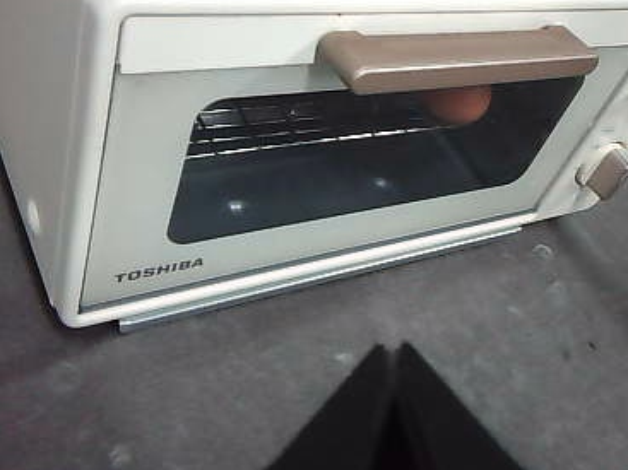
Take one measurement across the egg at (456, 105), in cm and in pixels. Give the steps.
Actual span ≈ 3.4 cm
Edges: (428, 109), (491, 102)
Span in pixels = √((491 - 428)² + (109 - 102)²) = 63 px
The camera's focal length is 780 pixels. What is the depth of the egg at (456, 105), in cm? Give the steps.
Depth = focal length × actual span / span in pixels = 780 × 3.4 / 63 = 42.1 cm
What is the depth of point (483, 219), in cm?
49.1
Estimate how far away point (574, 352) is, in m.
0.488
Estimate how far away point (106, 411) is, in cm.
35.7
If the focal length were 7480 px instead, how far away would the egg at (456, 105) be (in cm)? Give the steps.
Depth = focal length × actual span / span in pixels = 7480 × 3.4 / 63 = 403.7 cm
